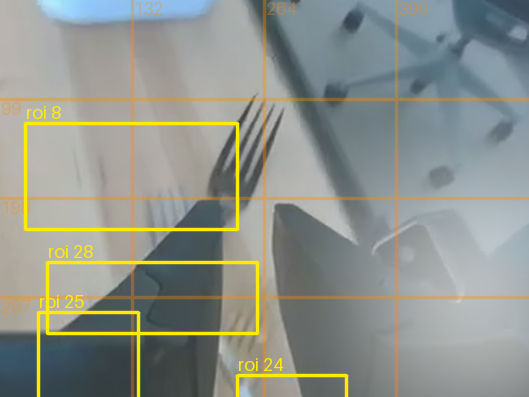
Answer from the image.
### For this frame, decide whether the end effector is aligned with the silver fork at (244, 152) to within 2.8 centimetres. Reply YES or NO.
NO

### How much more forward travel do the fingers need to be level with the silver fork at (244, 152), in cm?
approx. 18.9 centimetres

